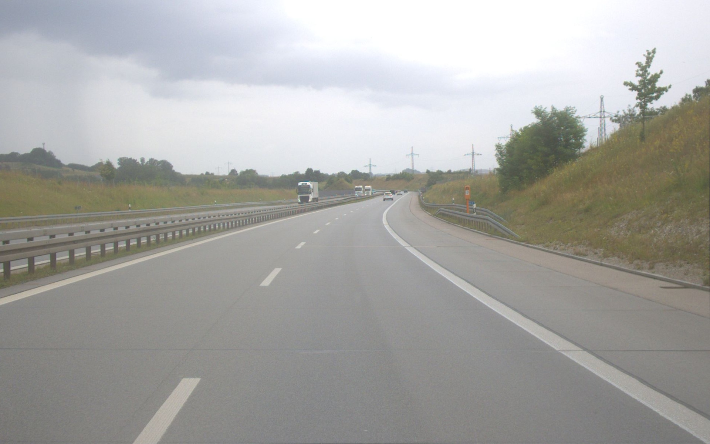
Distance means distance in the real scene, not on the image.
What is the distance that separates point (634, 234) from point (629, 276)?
34.9 ft

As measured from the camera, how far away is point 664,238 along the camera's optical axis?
32.6m

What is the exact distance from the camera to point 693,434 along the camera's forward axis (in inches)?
331

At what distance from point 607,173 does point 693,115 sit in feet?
23.6

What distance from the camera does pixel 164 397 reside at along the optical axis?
9.77 meters

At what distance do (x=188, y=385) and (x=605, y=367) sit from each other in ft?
12.9

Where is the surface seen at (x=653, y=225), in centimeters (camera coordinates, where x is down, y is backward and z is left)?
(23, -3550, -843)

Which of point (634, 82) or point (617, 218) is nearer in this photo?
point (617, 218)

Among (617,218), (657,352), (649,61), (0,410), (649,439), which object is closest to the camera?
(649,439)

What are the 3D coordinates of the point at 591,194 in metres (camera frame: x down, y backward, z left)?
(-1.05, -56.71, -10.70)

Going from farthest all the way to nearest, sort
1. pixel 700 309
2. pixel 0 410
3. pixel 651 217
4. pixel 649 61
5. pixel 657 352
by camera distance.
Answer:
pixel 649 61 → pixel 651 217 → pixel 700 309 → pixel 657 352 → pixel 0 410

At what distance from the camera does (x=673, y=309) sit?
714 inches

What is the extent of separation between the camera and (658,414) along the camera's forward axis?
9.19 m

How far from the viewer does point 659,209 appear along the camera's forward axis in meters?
38.0

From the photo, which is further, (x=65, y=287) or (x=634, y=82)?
(x=634, y=82)

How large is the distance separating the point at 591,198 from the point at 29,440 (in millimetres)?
50361

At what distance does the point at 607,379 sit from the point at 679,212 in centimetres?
2495

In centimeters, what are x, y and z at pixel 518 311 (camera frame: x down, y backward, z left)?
(129, -1747, -229)

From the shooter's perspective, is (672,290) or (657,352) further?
(672,290)

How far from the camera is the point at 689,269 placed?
2569cm

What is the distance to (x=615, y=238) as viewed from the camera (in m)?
36.9

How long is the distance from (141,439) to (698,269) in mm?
19115

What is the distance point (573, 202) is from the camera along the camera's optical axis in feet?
199
